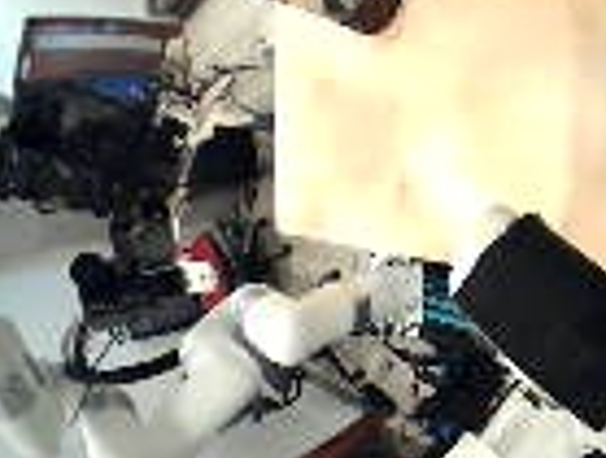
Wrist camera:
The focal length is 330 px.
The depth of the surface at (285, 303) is 19 inches.
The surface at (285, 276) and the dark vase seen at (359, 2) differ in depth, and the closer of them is the dark vase seen at (359, 2).
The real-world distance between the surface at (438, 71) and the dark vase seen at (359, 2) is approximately 7 inches.
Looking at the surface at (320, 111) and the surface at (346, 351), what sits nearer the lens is the surface at (320, 111).
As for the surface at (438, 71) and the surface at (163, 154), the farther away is the surface at (438, 71).
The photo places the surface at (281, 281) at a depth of 94 inches.
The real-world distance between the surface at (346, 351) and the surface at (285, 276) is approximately 27 inches.
